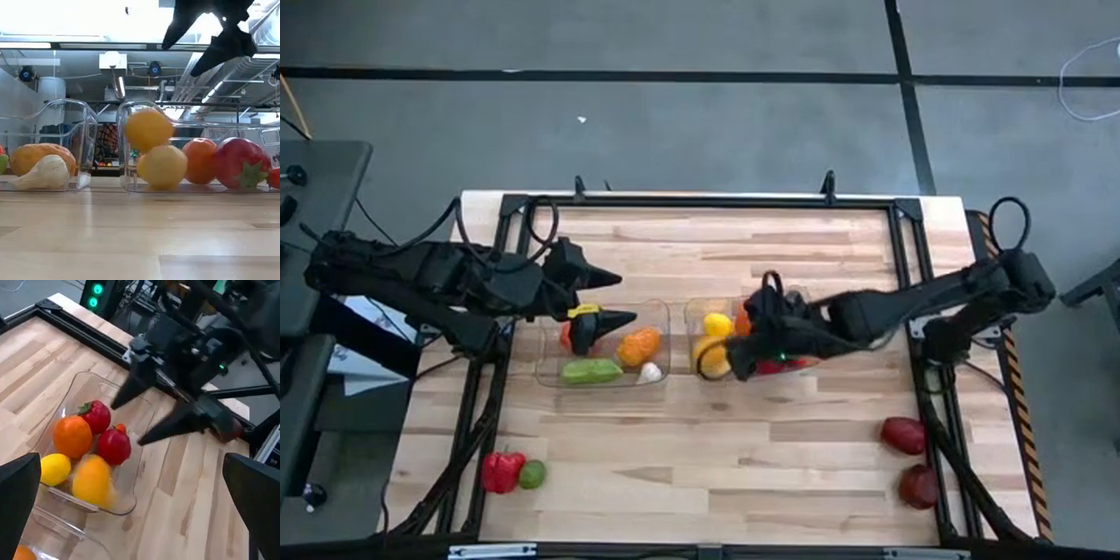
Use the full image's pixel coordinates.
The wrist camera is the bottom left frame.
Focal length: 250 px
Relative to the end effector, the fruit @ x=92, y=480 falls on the left.
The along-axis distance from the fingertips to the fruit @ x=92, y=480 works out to 245 mm.
